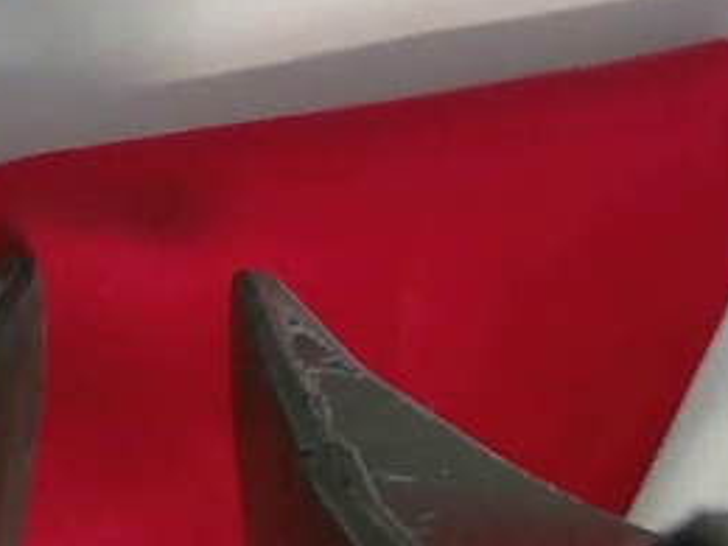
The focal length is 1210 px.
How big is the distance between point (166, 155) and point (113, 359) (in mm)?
30

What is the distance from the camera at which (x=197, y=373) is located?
0.18 meters

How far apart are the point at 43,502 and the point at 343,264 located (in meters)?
0.06

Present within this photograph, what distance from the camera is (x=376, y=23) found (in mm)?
180

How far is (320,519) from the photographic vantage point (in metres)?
0.08

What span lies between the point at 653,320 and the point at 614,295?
0.069 feet

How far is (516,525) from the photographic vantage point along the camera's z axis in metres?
0.08

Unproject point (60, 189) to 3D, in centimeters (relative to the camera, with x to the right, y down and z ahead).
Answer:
(-3.8, -1.0, 14.5)

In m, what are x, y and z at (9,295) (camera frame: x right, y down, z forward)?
(-0.039, 0.003, 0.129)

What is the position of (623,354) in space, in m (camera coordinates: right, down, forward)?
(0.053, 0.017, 0.275)

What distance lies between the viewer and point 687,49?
9.62 inches

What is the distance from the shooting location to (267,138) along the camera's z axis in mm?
170

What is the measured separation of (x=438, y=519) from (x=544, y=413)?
19.2 cm

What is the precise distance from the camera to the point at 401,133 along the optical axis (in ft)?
0.62

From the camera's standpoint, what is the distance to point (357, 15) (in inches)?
6.90

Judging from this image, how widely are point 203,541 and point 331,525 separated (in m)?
0.13

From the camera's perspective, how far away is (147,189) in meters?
0.15
